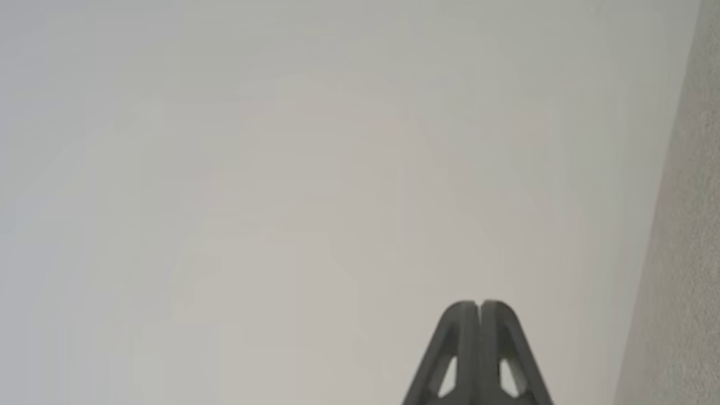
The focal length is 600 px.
Input: please estimate depth for the spot at (549, 152)
Options: 0.39 metres | 0.59 metres | 0.26 metres | 0.88 metres
Output: 0.59 metres
Input: Which is at less depth: the spot at (119, 118) or the spot at (23, 384)?
Options: the spot at (23, 384) | the spot at (119, 118)
Output: the spot at (119, 118)
Input: Between the spot at (549, 152) and the spot at (234, 60), how far is it?
Options: 0.31 metres | 0.15 metres
Output: 0.31 metres
Input: Estimate, in the real 3D scene, the distance from the spot at (460, 120) to the spot at (119, 118).
Options: 0.33 metres | 0.20 metres | 0.93 metres | 0.55 metres
Output: 0.33 metres
